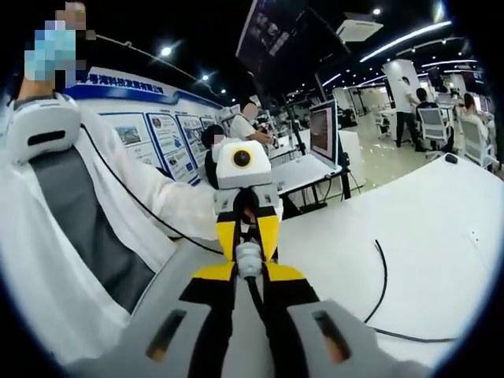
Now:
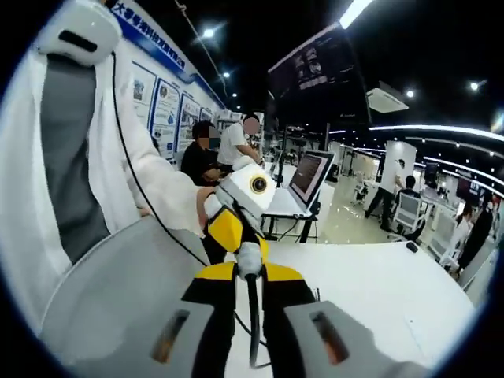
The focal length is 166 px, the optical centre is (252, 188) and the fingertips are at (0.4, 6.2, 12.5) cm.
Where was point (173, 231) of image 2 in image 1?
[211, 243]
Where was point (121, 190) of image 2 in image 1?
[149, 230]
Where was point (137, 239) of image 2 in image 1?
[183, 265]
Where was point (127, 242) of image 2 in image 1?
[174, 271]
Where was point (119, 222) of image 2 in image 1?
[159, 258]
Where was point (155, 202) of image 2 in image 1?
[189, 222]
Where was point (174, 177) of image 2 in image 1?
[195, 192]
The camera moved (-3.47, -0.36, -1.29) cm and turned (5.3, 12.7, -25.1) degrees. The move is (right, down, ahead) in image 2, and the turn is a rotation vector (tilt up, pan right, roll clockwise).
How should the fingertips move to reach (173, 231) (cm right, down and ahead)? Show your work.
Match in image 1: (211, 243)
Lens distortion: too large to triangulate
Depth ≈ 29.3 cm
Right of the camera ≈ -15.5 cm
Down from the camera ≈ 8.4 cm
Offset = (right, down, depth) - fingertips = (-15.5, 8.4, 29.3) - (0.4, 6.2, 12.5) = (-15.9, 2.2, 16.8) cm
Between the fingers? no
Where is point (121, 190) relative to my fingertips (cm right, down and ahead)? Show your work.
Match in image 1: (149, 230)
Lens distortion: too large to triangulate
Depth ≈ 21.7 cm
Right of the camera ≈ -22.2 cm
Down from the camera ≈ 0.3 cm
Offset = (right, down, depth) - fingertips = (-22.2, 0.3, 21.7) - (0.4, 6.2, 12.5) = (-22.6, -5.9, 9.2) cm
Between the fingers? no
